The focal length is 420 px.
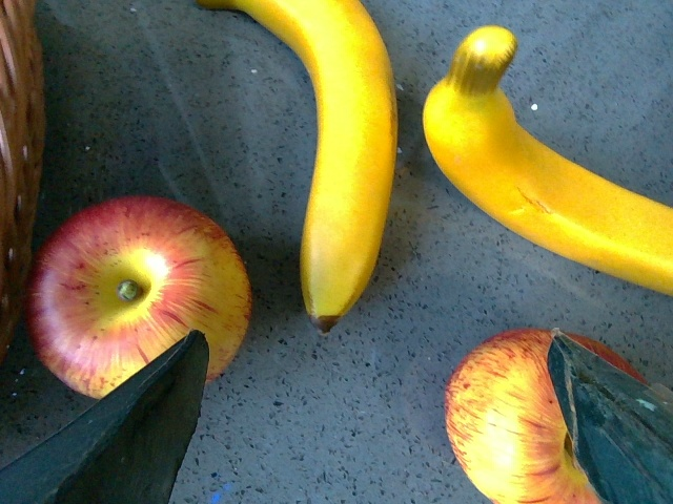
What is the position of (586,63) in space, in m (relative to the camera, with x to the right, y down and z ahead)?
(0.150, -0.116, 0.248)

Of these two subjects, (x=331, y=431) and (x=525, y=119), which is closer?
(x=331, y=431)

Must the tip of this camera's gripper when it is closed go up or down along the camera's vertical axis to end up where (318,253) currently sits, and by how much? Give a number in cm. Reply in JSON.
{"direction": "up", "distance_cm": 2.3}

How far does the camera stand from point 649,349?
21.5 centimetres

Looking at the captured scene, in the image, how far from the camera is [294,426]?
18.9 cm

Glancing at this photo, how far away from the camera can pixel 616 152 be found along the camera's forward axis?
0.238m

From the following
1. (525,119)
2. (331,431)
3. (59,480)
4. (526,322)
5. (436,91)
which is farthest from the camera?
(525,119)

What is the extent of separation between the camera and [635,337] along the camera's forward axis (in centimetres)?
21.5

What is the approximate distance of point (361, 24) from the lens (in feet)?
0.630

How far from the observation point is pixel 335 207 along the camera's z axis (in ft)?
0.571

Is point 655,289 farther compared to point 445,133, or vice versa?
point 655,289

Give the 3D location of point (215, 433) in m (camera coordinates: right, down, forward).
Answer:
(-0.053, 0.078, 0.185)

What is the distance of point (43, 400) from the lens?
0.593ft

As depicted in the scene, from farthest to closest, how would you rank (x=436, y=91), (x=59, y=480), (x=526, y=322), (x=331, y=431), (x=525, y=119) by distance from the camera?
(x=525, y=119), (x=526, y=322), (x=331, y=431), (x=436, y=91), (x=59, y=480)

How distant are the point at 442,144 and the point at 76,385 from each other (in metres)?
0.158

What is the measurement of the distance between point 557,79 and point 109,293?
0.258m

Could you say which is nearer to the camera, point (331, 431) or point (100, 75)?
point (331, 431)

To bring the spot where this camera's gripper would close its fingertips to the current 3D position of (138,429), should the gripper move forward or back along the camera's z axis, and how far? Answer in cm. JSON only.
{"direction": "back", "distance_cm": 3.0}

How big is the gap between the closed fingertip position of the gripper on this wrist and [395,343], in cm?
10.4

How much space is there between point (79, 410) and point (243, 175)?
12.9 cm

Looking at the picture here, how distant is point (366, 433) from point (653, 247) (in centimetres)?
15.5

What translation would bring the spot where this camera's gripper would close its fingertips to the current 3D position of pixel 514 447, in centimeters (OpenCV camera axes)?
(5.0, 4.1, 3.5)

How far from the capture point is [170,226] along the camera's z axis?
13.8 cm

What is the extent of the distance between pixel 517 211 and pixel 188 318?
0.492 ft

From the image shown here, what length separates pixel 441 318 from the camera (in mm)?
206

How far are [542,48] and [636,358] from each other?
0.182 metres

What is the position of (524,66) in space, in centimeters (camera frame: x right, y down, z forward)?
(11.0, -11.2, 24.3)
